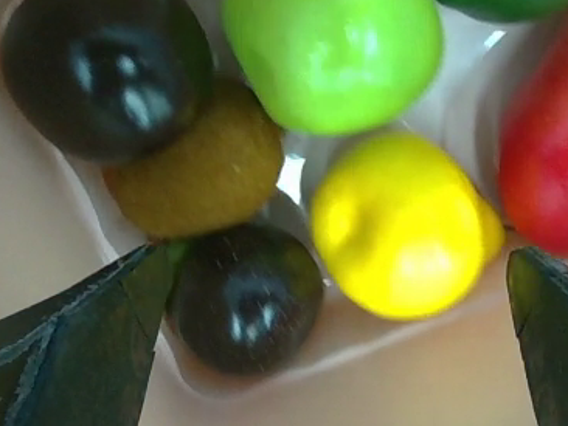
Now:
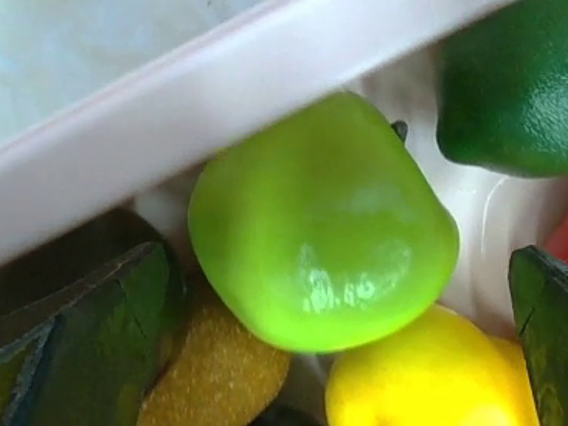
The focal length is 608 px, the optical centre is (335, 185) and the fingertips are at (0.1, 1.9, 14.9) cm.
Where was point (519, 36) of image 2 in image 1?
out of view
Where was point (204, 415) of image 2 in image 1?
[206, 199]
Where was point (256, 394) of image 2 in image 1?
[254, 185]
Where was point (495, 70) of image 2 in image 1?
out of view
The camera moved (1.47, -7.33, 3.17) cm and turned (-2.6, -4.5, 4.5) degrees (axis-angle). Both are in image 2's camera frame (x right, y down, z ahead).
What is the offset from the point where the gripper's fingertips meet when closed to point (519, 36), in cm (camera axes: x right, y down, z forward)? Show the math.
Match in image 1: out of view, so can't triangulate
Depth: about 15.6 cm
Right of the camera = (x - centre x) * depth / focal length = (519 - 335) * 15.6 / 608 = 4.7 cm
Down from the camera = (y - centre y) * depth / focal length = (36 - 185) * 15.6 / 608 = -3.8 cm
Offset = (right, down, depth) - fingertips = (4.7, -3.8, 15.6) - (0.1, 1.9, 14.9) = (4.6, -5.7, 0.7) cm
Would the fingertips close on that exact spot? no
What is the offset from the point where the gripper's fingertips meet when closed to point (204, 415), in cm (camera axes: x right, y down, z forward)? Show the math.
Match in image 1: (206, 199)
Lens distortion: small
With the camera's turn undone = (206, 199) rotated by (2.6, 4.5, -4.5) degrees = (256, 179)
Parallax in y = 179 - 415 = -236 px
Pixels from centre = 179 - 185 = -6 px
Depth = (focal length * move down - pixels from centre * move ahead) / parallax = (608 * (-7.33) - (-6) * 3.17) / (-236) = (-4456.64 - (-19.02)) / (-236) = -4437.62 / (-236) = 18.8 cm
Right of the camera = (x - centre x) * depth / focal length = (204 - 335) * 18.8 / 608 = -4.1 cm
Down from the camera = (y - centre y) * depth / focal length = (415 - 185) * 18.8 / 608 = 7.1 cm
Offset = (right, down, depth) - fingertips = (-4.1, 7.1, 18.8) - (0.1, 1.9, 14.9) = (-4.2, 5.2, 3.9) cm
Would the fingertips close on that exact spot? no
